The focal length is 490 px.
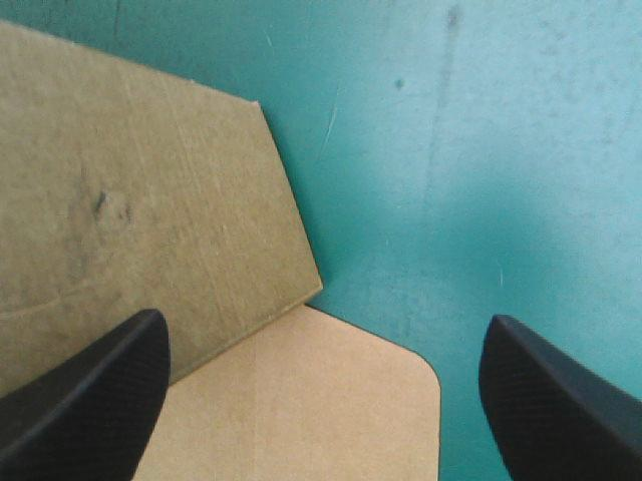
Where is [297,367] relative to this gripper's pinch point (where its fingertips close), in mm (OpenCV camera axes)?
(-13, 49, 145)

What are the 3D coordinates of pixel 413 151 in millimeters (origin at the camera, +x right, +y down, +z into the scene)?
(46, -32, 241)

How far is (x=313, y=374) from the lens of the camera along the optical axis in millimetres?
265

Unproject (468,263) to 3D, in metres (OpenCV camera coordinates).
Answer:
(0.071, 0.022, 0.235)

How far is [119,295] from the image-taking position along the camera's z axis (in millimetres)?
132

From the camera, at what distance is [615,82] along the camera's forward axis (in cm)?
21.2

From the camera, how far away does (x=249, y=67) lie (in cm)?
26.6

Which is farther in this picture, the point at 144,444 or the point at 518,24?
the point at 518,24

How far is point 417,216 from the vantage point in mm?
242

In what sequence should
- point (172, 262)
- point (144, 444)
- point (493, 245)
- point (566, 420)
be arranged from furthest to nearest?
point (493, 245)
point (172, 262)
point (144, 444)
point (566, 420)

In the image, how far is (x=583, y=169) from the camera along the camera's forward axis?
0.218m

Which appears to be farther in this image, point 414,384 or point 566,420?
point 414,384

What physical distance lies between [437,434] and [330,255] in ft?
0.336

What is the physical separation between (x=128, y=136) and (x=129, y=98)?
15 mm

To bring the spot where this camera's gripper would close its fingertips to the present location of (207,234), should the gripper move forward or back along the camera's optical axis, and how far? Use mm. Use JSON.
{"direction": "forward", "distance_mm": 54}

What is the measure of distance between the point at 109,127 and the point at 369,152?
0.433 ft

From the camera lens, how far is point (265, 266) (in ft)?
0.684

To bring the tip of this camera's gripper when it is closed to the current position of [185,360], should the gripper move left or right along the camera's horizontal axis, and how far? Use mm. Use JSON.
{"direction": "left", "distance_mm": 41}

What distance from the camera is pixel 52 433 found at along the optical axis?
0.073 metres

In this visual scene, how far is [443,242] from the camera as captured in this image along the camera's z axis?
23.8 cm

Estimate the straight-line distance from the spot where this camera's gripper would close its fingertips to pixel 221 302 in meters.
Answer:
0.060

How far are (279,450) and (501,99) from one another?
215 mm

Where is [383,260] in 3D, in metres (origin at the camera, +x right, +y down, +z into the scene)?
(0.032, 0.022, 0.249)

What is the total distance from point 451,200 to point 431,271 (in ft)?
0.116

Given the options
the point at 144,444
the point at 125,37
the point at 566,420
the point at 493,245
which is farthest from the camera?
the point at 125,37

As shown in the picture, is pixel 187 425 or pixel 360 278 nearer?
pixel 360 278

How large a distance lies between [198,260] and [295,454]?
157 mm
